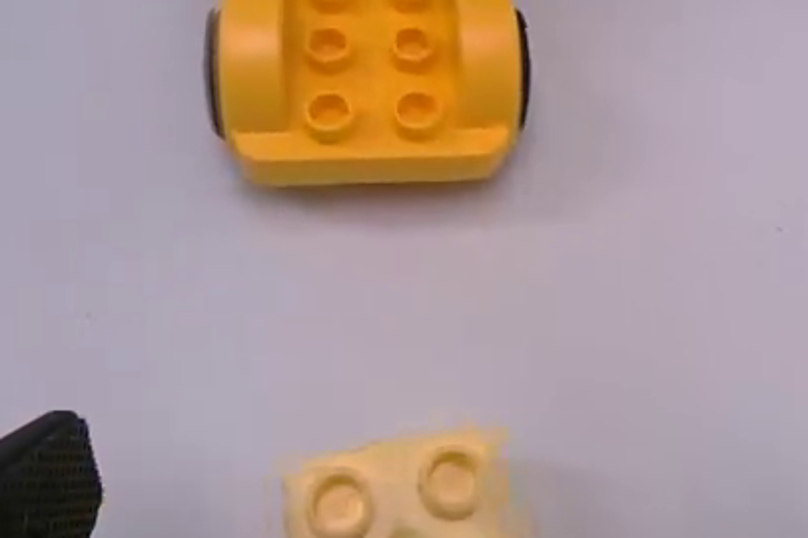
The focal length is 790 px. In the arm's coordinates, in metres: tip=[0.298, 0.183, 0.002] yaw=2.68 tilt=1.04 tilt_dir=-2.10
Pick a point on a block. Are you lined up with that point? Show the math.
Block: at (413, 537)
Going straight down, the gripper lands at: (453, 488)
Gap right in the image ≈ -0.006 m
Gap up in the image ≈ -0.006 m
Image right, in the arm's axes = (cos(yaw), sin(yaw)) = (cos(2.68), sin(2.68)) = (-0.895, 0.445)
Image up, in the arm's axes = (-sin(yaw), cos(yaw)) = (-0.445, -0.895)
Move = gap right * image right + gap up * image up = -0.006 * (-0.895, 0.445) + (-0.006) * (-0.445, -0.895) = (0.008, 0.003) m
Goal = tip + move = (0.298, 0.183) + (0.008, 0.003) = (0.306, 0.186) m
Length of the move = sqrt(0.008^2 + 0.003^2) = 0.009 m
Lined up (within 0.02 m)? 0.009 < 0.02, so yes
